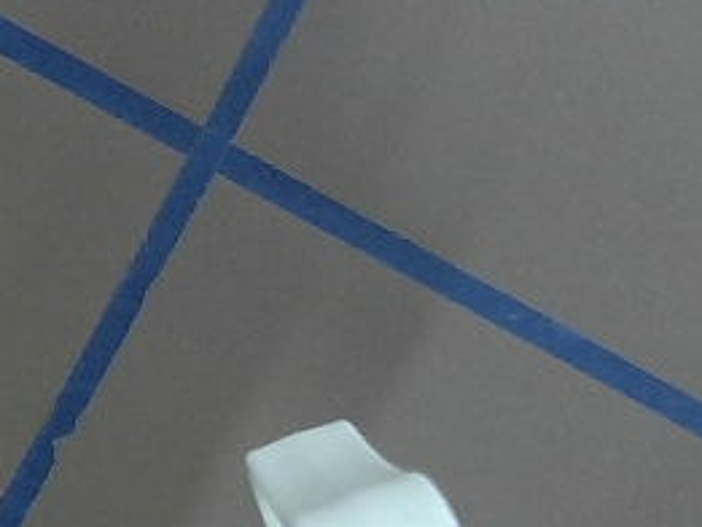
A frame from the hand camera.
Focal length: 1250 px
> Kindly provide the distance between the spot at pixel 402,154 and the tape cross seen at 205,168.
2.4 inches.
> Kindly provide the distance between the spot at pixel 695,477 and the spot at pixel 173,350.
6.8 inches.
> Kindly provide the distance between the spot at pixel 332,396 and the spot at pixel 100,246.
3.4 inches.
